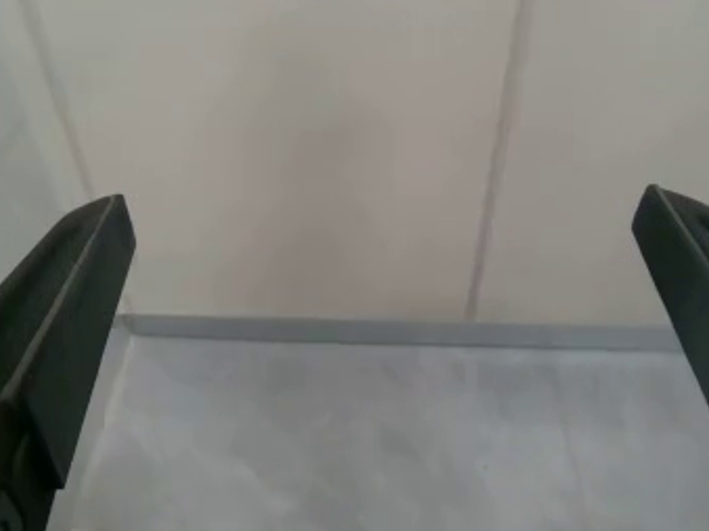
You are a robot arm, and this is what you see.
I need to know if the double cabinet doors at (360, 70) is closer than 80 cm to the camera. Reply YES or NO. Answer: YES
What's the distance from my viewpoint to the spot at pixel (701, 36)? Roughly is fine. Tell me briefly. Answer: About 53 cm from the camera.
I need to know: is the spot at pixel (375, 446) over 40 cm from the camera? Reply YES or NO. Answer: YES
How far is the spot at pixel (375, 157) from me, looking through this camera? Roughly is fine. Tell me briefly. Answer: 63 cm from the camera.
Give the depth of the spot at pixel (277, 93) relative to the camera. Roughly is fine. Tell me briefly. Answer: Roughly 58 cm from the viewpoint.
Could you estimate how far the spot at pixel (49, 26) is from the camera? Roughly is fine. Tell me briefly. Answer: Roughly 54 cm.
